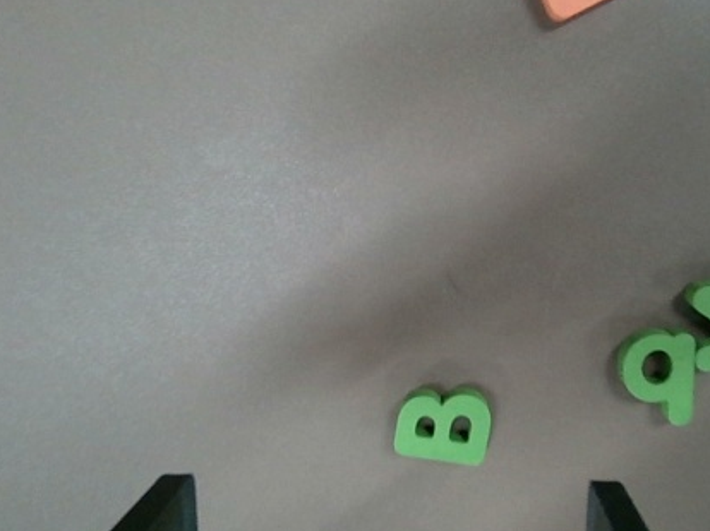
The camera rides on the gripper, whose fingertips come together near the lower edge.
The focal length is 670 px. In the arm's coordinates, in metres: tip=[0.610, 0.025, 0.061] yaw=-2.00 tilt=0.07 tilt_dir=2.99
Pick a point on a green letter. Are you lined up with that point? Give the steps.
Green letter: at (431, 432)
Going straight down, the gripper lands at: (400, 419)
Gap right in the image ≈ 0.011 m
Gap up in the image ≈ -0.006 m
Image right, in the arm's axes = (cos(yaw), sin(yaw)) = (cos(-2.00), sin(-2.00)) = (-0.416, -0.909)
Image up, in the arm's axes = (-sin(yaw), cos(yaw)) = (0.909, -0.416)
Move = gap right · image right + gap up · image up = 0.011 · (-0.416, -0.909) + (-0.006) · (0.909, -0.416) = (-0.010, -0.008) m
Target = tip + move = (0.610, 0.025) + (-0.010, -0.008) = (0.600, 0.017) m
Length of the move = √((-0.010)² + (-0.008)²) = 0.013 m
Lined up (within 0.02 m)? 0.013 < 0.02, so yes
